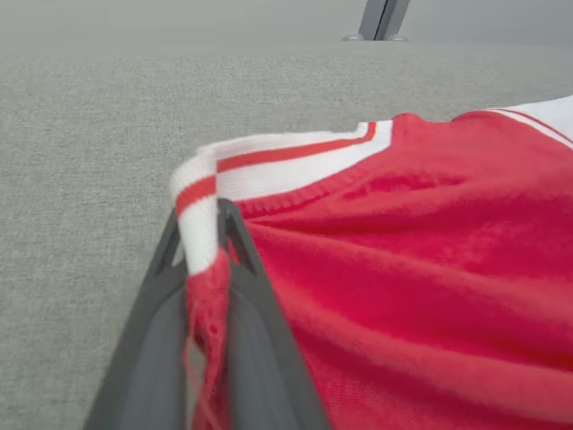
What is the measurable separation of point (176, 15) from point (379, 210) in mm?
501

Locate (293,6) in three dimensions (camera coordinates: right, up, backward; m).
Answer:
(0.011, 0.292, -0.567)

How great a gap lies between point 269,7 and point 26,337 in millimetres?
548

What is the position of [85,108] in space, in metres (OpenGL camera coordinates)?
(-0.116, 0.061, -0.220)

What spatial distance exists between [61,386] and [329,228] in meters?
0.109

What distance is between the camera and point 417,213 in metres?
0.171

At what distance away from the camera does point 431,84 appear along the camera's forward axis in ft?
0.932

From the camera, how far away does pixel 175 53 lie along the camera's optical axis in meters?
0.279

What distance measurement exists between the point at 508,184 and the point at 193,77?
18.3cm

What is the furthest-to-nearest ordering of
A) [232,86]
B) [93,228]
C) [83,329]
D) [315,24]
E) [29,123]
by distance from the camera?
[315,24] > [232,86] > [29,123] > [93,228] > [83,329]

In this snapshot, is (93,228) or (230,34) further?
(230,34)

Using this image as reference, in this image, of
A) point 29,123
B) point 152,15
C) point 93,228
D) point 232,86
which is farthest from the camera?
point 152,15

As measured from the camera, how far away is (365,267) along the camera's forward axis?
0.144m

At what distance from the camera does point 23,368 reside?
0.406 ft

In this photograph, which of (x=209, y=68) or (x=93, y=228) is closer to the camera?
(x=93, y=228)

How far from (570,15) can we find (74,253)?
790mm

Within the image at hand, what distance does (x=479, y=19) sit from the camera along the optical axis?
0.643 meters

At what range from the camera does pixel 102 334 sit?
13.5 cm

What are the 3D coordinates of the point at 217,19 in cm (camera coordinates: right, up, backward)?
(-9.6, 27.6, -55.8)

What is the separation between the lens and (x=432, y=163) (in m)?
0.191

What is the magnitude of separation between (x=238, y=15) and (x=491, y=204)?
1.629 feet

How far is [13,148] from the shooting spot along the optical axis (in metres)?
0.189

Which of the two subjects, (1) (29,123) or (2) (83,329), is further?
(1) (29,123)
